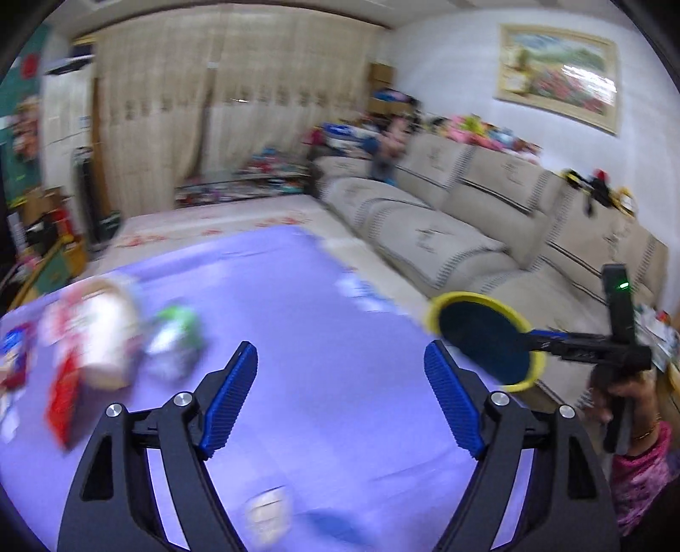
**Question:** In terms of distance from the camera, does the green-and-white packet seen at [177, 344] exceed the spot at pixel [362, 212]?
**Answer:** no

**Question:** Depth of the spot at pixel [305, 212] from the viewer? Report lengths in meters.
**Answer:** About 1.99 meters.

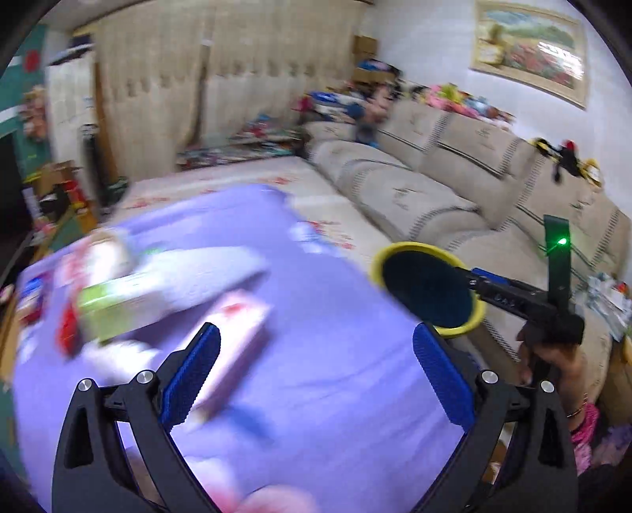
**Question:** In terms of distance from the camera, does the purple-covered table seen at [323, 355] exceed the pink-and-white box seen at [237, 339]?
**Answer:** yes

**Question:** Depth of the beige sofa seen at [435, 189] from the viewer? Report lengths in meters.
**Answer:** About 1.22 meters.

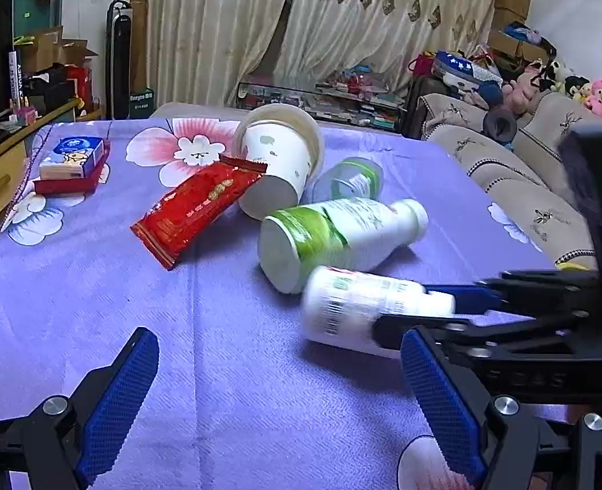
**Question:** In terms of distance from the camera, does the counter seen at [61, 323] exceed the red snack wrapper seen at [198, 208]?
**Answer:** no

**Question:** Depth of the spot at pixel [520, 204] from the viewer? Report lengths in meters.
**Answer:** About 1.22 meters.

